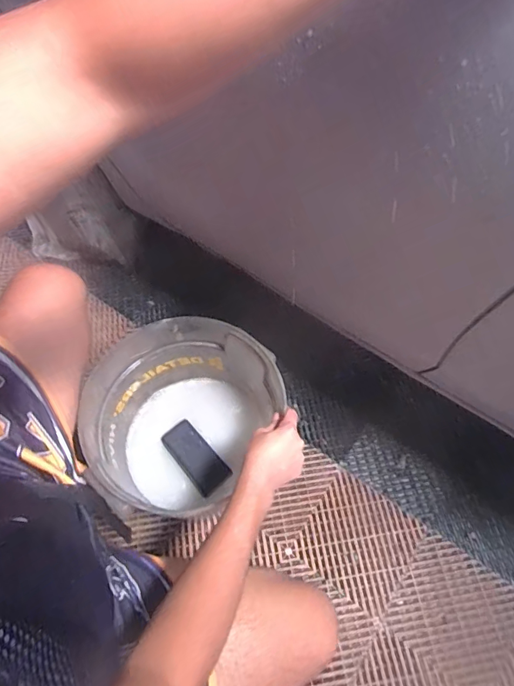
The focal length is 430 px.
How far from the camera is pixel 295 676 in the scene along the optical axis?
0.541 metres

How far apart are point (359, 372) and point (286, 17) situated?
822 millimetres

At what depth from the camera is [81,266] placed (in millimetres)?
1156

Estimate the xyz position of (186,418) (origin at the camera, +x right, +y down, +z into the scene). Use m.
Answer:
(-0.136, 0.146, 0.833)

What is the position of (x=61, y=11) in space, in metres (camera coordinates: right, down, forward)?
(-0.094, -0.159, 0.208)

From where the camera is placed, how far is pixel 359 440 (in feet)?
3.075

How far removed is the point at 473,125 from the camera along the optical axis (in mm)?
372

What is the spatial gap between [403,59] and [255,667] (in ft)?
2.174

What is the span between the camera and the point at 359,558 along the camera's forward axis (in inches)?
32.23

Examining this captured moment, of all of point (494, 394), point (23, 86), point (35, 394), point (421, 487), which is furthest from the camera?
point (421, 487)

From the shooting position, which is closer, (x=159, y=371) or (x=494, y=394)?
(x=494, y=394)

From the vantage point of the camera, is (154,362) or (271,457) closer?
(271,457)

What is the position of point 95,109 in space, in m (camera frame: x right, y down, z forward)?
(-0.086, -0.124, 0.230)

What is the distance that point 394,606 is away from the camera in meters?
0.781

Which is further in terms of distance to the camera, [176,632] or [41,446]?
[41,446]

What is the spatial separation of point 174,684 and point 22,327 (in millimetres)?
480

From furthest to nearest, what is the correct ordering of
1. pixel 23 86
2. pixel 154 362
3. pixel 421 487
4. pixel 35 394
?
pixel 421 487 → pixel 154 362 → pixel 35 394 → pixel 23 86

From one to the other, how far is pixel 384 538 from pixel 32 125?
0.869 metres

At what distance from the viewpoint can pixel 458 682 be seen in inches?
28.21

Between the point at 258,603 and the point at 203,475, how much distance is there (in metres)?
0.244

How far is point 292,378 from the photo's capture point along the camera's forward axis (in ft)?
3.284

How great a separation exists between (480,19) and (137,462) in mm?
752

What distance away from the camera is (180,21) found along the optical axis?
0.710 ft
